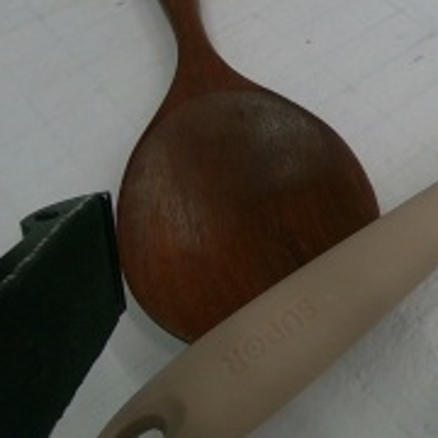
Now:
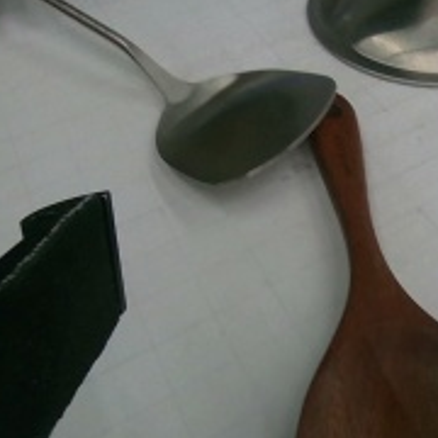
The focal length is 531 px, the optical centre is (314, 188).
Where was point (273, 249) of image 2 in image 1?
[107, 62]
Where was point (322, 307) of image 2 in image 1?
[157, 103]
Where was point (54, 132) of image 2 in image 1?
out of view
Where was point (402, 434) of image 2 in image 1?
[225, 176]
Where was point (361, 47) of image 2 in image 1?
out of view
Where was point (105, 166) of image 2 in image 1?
out of view
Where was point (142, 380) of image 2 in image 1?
out of view
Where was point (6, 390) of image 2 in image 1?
on the gripper
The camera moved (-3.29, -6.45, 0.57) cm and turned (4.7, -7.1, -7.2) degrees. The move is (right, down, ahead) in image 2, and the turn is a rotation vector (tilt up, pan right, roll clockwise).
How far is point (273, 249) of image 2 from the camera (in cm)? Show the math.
In image 1: (107, 62)
Lens distortion: small
Corrected for the turn = (107, 62) rotated by (-4.7, 7.1, 7.2) degrees = (196, 91)
Shift in y = 91 − 249 = -158 px
Pixels from centre = 91 − 188 = -97 px
Depth = (focal length × move down − pixels from centre × move ahead) / shift = (531 × (-6.45) − (-97) × 0.57) / (-158) = (-3424.95 − (-55.29)) / (-158) = -3369.66 / (-158) = 21.3 cm
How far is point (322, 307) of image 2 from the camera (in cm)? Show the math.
In image 1: (157, 103)
Lens distortion: small
Corrected for the turn = (157, 103) rotated by (-4.7, 7.1, 7.2) degrees = (236, 135)
Shift in y = 135 − 307 = -172 px
Pixels from centre = 135 − 188 = -53 px
Depth = (focal length × move down − pixels from centre × move ahead) / shift = (531 × (-6.45) − (-53) × 0.57) / (-172) = (-3424.95 − (-30.21)) / (-172) = -3394.74 / (-172) = 19.7 cm
